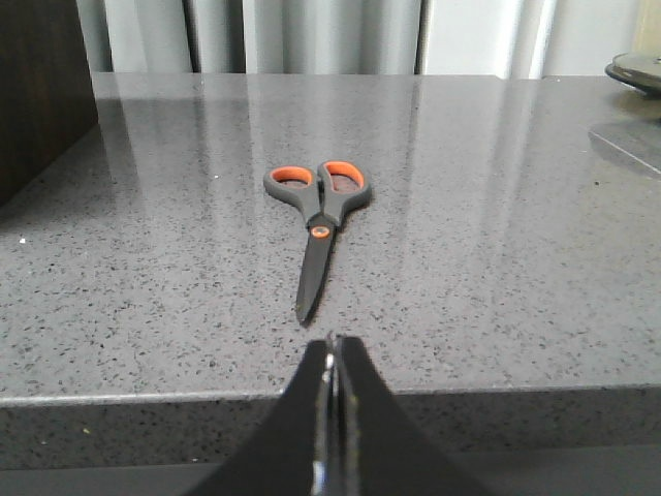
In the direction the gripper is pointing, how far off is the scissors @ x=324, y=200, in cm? 23.8
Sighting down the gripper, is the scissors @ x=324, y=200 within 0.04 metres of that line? Yep
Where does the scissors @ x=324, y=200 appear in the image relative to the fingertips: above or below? Above
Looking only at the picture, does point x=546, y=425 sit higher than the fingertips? Nope
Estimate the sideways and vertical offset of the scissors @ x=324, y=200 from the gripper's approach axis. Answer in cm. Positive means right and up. [-0.4, -2.8]
